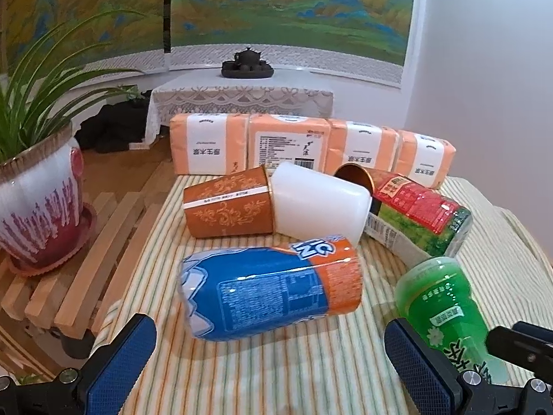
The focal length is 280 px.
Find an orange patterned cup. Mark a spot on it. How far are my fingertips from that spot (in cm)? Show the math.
Where the fingertips would meet: at (270, 305), depth ≈ 13.1 cm
Orange patterned cup: at (224, 209), depth ≈ 26.1 cm
Forward = object depth − fingertip depth = 26.1 − 13.1 = 13.0 cm
Right of the fingertips ≈ -4.4 cm
Down from the fingertips ≈ -5.7 cm
Straight-line distance = √(forward² + right² + down²) = √(13.0² + (-4.4)² + (-5.7)²) = 14.9 cm
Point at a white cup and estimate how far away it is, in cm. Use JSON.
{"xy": [319, 201], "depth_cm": 25.3}
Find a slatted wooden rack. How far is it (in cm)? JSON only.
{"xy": [98, 270], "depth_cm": 28.0}
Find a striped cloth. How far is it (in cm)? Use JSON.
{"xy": [269, 378], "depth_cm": 18.3}
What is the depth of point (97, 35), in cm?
120.3
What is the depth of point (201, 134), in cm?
36.4
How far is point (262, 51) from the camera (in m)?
1.427
